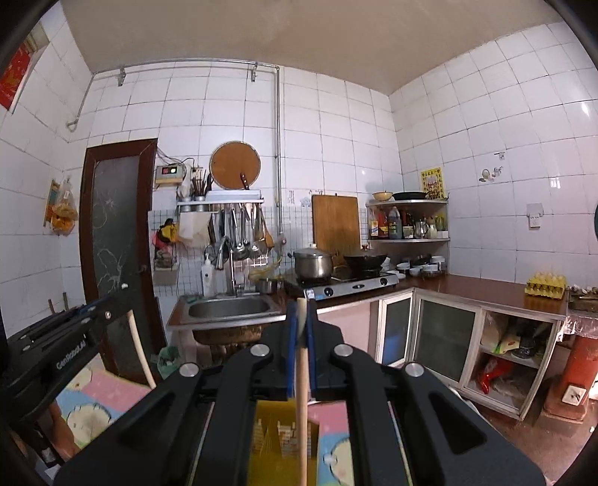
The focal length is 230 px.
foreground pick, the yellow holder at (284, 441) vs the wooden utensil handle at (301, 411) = The wooden utensil handle.
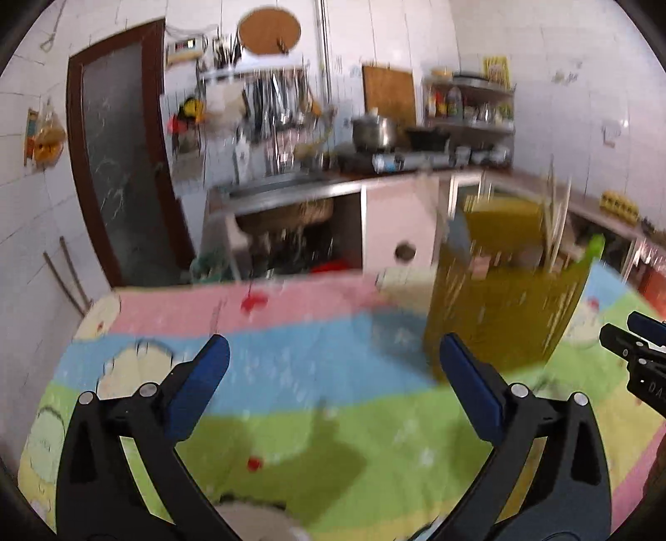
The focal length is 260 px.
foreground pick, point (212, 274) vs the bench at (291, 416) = The bench at (291, 416).
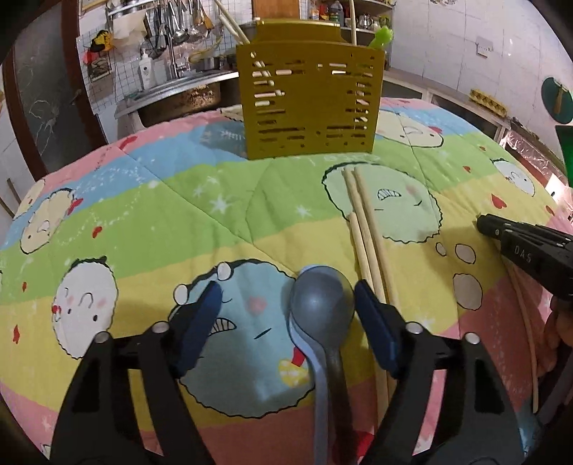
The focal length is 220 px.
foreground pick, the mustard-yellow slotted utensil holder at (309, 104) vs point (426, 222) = Point (426, 222).
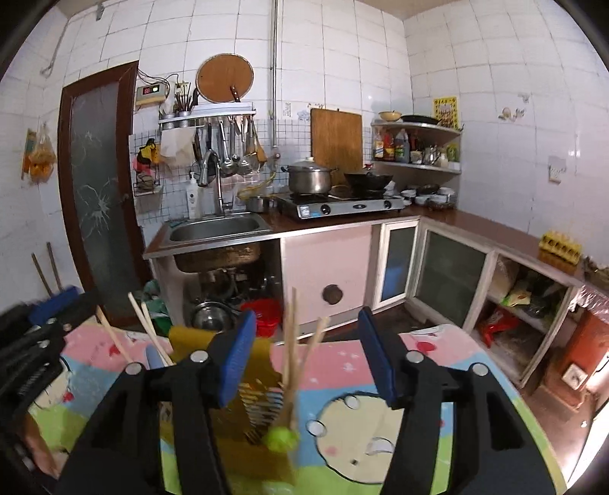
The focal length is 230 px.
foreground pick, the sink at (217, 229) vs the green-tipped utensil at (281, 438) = The green-tipped utensil.
